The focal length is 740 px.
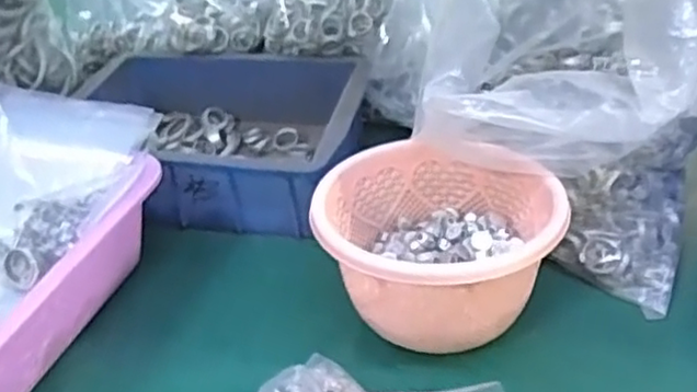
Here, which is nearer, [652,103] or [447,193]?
[652,103]

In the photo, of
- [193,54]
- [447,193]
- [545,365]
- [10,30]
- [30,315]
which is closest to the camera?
[30,315]

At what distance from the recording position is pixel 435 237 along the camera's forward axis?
48.4 centimetres

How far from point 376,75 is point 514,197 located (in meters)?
0.218

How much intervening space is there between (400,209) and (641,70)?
179 mm

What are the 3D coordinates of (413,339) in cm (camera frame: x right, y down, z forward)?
(3.8, 8.5, 43.3)

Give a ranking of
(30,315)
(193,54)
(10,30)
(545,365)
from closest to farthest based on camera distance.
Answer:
(30,315) → (545,365) → (10,30) → (193,54)

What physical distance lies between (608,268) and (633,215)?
0.131 feet

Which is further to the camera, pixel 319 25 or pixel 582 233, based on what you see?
pixel 319 25

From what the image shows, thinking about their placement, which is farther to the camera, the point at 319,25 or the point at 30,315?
the point at 319,25

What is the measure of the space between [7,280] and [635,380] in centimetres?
40.5

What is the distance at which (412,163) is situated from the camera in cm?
50.3

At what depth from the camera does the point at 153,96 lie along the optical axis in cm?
72.1

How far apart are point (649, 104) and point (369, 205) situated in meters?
0.187

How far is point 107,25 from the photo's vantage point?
2.535 ft

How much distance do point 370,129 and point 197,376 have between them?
300 millimetres

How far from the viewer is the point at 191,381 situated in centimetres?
46.5

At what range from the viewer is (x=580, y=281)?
0.492m

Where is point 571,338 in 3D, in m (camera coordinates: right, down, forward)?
(0.140, 0.090, 0.461)

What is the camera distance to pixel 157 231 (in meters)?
0.575

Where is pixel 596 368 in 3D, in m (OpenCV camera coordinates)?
(0.150, 0.104, 0.444)

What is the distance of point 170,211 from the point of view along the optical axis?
22.42 inches

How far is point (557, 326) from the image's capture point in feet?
1.533
